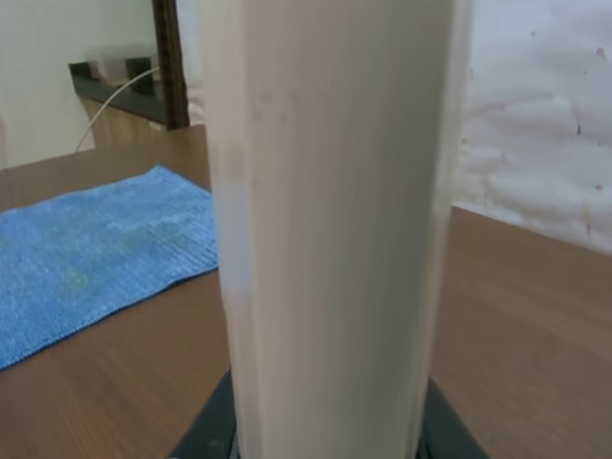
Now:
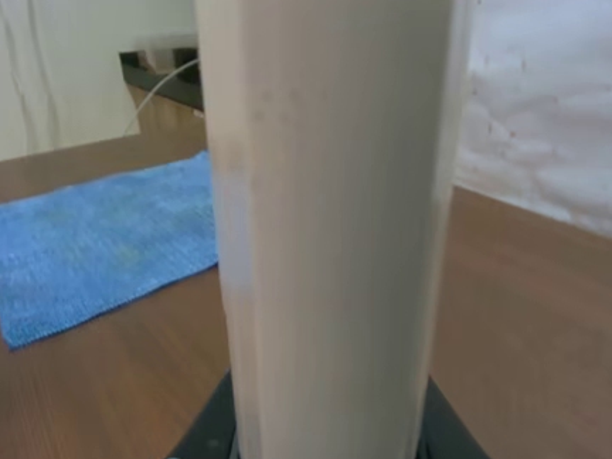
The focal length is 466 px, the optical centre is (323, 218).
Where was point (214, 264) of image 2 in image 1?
[171, 284]
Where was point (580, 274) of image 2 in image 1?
[532, 278]
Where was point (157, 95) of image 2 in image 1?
[111, 107]
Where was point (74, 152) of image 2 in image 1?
[20, 171]
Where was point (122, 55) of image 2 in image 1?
[72, 67]
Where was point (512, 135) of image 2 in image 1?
[463, 141]
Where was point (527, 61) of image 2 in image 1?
[474, 70]
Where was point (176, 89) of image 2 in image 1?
[130, 101]
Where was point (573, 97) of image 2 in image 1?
[518, 104]
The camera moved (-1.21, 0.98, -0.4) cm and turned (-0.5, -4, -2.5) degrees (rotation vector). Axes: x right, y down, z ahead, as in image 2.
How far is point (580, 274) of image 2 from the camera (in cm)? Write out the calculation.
Same point in image 1: (532, 278)
Lens distortion: small
Without the rotation = (532, 278) rotated by (0.5, 4, 2.5) degrees = (569, 286)
Parallax in y = 286 - 274 = 12 px
Pixels from centre = 286 - 218 = 68 px
Depth = (focal length * move down - pixels from centre * move ahead) / parallax = (466 * 0.98 - 68 * (-0.4)) / 12 = (456.68 - (-27.2)) / 12 = 483.88 / 12 = 40.3 cm
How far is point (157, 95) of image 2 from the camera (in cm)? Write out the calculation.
Same point in image 1: (111, 107)
Lens distortion: small
Without the rotation = (111, 107) rotated by (0.5, 4, 2.5) degrees = (154, 98)
Parallax in x = 154 - 157 = -3 px, too small to triangulate
Depth ~ 145.3 cm
